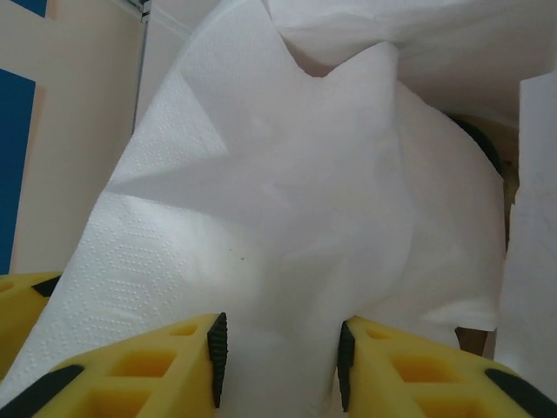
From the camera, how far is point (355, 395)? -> Approx. 3.1 in.
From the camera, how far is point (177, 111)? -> Approx. 5.5 in.
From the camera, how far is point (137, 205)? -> Approx. 4.8 in.
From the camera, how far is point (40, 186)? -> Approx. 21.8 in.
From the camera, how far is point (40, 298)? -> Approx. 6.3 in.
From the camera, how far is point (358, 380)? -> Approx. 3.0 in.
